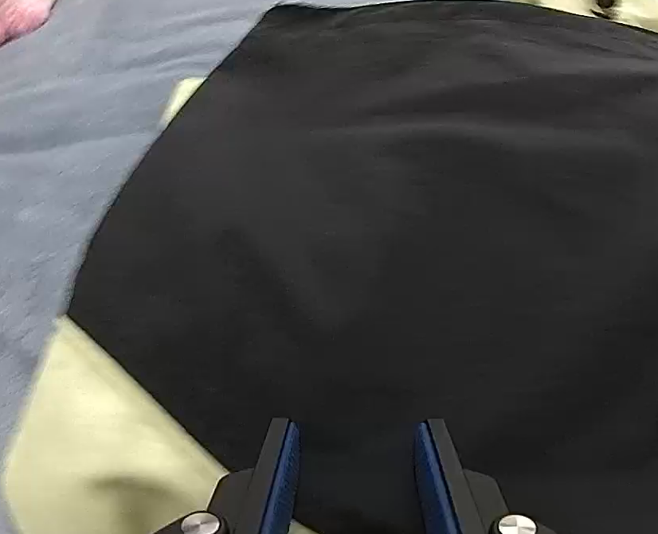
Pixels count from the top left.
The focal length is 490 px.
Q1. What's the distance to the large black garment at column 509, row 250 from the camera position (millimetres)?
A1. The depth is 137 mm.

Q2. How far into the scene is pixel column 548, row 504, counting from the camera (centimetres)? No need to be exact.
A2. Looks like 9 cm.

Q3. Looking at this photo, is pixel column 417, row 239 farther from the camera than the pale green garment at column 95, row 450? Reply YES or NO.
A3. YES

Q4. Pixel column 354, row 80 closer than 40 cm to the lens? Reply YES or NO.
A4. YES

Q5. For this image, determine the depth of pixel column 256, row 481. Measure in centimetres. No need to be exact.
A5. That's 9 cm.

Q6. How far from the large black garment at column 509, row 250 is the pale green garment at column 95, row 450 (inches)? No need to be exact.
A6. roughly 5 in

